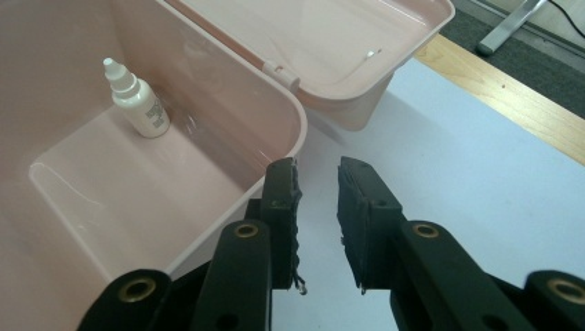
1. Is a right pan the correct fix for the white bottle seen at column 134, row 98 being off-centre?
no
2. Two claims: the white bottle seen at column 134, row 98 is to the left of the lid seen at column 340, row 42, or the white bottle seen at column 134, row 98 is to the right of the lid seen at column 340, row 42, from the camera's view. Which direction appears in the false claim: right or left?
right
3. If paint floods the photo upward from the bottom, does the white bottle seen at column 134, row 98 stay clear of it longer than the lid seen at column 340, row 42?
no
